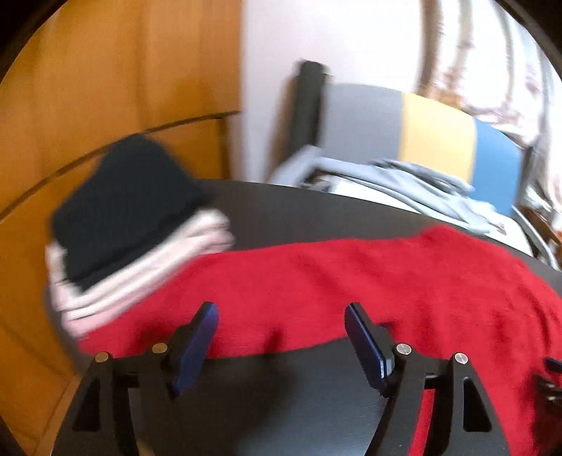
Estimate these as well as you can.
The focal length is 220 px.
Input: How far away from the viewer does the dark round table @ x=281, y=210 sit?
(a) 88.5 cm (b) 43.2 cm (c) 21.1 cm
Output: (b)
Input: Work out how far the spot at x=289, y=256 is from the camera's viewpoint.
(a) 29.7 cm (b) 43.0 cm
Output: (a)
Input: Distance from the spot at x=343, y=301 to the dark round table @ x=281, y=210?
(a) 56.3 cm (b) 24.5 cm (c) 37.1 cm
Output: (b)
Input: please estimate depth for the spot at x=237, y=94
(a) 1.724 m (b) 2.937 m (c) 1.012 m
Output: (c)
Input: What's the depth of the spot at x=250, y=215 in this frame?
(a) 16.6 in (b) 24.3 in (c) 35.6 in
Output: (a)
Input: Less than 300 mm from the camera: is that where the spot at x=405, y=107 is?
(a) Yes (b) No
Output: (b)
